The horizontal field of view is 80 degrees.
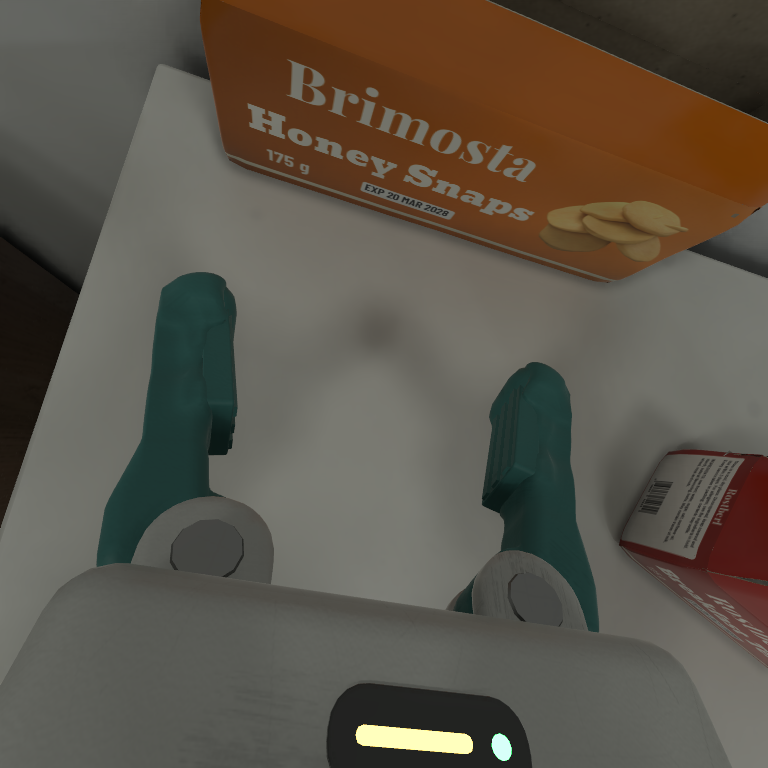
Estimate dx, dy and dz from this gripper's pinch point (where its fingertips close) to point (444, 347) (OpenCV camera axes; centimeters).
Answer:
(3.3, -1.0, 10.6)

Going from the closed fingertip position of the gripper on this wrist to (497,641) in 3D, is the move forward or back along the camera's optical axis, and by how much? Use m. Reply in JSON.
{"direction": "back", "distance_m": 0.074}

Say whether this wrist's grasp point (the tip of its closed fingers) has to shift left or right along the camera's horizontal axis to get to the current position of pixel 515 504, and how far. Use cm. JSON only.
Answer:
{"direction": "right", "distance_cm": 3.0}

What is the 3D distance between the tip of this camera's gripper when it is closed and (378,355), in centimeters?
9.8

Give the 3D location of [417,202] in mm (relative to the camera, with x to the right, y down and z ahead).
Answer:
(16, -85, 212)

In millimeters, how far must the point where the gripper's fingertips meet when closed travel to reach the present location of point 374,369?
96

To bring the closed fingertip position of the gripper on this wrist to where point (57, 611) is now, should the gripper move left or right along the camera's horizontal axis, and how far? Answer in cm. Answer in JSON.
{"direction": "left", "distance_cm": 2.6}

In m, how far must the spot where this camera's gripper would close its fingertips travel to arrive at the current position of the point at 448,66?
0.095

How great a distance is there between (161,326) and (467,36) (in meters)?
0.120

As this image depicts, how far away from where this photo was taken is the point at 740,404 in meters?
0.267

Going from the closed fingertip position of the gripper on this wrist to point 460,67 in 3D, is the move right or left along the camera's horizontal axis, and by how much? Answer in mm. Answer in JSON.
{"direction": "right", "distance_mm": 26}

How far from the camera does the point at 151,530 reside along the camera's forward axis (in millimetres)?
61

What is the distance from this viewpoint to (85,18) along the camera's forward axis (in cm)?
21.5

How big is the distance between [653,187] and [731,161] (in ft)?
0.078

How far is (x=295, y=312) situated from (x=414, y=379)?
0.215 ft

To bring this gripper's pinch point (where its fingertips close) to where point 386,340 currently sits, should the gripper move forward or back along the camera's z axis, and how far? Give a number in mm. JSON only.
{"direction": "forward", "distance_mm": 99}

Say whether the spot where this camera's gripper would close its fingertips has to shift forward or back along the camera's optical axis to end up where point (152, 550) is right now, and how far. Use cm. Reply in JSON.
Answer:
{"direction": "back", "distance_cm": 6.3}

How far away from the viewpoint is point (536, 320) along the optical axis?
0.243 m

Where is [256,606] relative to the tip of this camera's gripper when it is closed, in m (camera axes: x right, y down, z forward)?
(-0.010, 0.031, -0.078)

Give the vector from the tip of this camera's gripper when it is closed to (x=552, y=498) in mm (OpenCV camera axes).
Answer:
(37, 32, -31)
